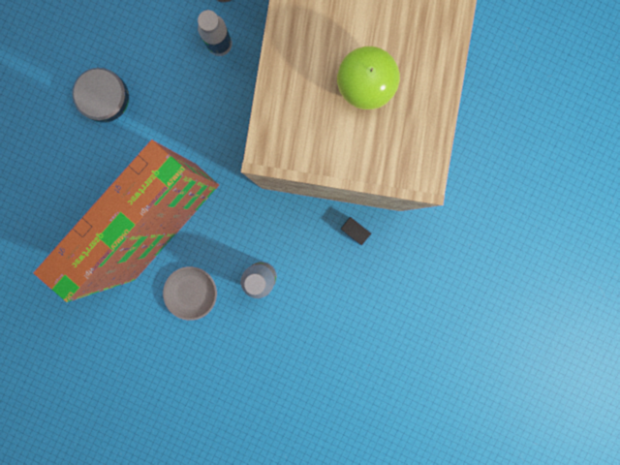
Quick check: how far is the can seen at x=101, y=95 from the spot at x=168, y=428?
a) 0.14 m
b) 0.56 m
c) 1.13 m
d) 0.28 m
b)
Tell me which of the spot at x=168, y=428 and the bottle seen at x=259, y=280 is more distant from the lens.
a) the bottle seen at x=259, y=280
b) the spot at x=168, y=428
b)
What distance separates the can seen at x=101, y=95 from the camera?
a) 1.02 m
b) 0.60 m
a)
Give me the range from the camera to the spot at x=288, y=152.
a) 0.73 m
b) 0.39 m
a)
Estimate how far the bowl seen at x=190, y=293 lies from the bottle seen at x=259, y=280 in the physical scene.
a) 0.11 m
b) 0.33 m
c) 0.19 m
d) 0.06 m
c)
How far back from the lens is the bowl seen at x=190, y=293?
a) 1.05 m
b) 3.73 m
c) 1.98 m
a)
